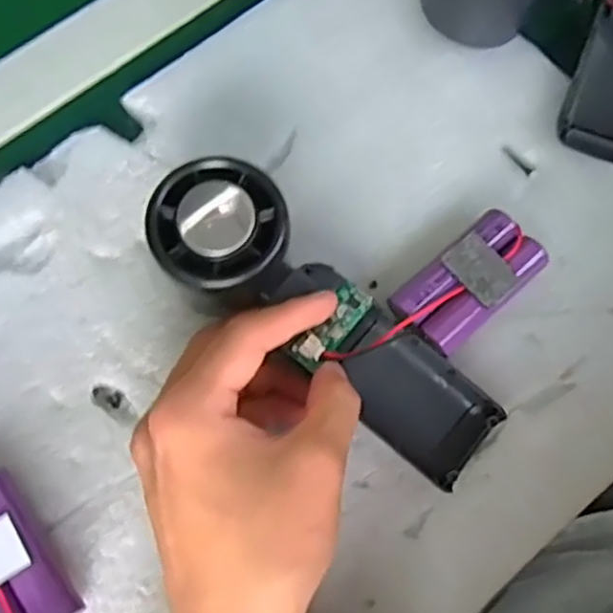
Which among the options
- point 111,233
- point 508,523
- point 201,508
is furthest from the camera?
point 111,233

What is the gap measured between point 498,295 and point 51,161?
218 mm

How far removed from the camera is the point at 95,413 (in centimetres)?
31.1

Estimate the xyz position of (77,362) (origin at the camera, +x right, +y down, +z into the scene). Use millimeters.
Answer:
(-101, 25, 317)

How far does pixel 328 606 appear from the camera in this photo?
27.9 cm

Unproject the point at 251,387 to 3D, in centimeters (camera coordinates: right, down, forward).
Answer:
(-2.3, 3.4, 29.6)

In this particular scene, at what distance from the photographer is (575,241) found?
325mm

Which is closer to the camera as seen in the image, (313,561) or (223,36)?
(313,561)

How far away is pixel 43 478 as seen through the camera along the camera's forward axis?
298mm

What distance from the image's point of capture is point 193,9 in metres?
0.367

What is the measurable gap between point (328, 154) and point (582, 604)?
0.313 meters

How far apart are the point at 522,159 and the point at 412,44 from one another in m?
0.079

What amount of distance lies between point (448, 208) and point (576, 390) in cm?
10.1

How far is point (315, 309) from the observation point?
0.887ft

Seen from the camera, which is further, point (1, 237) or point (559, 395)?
point (1, 237)

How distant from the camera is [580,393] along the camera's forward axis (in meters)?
0.300

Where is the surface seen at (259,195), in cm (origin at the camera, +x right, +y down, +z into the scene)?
(-1.9, -4.4, 28.1)

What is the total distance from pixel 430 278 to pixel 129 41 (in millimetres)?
201

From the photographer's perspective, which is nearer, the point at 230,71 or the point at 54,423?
the point at 54,423

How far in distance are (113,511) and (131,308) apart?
87mm

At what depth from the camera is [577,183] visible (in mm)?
333

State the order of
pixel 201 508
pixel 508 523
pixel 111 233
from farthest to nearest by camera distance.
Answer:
pixel 111 233 → pixel 508 523 → pixel 201 508

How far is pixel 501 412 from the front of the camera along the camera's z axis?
0.290 meters
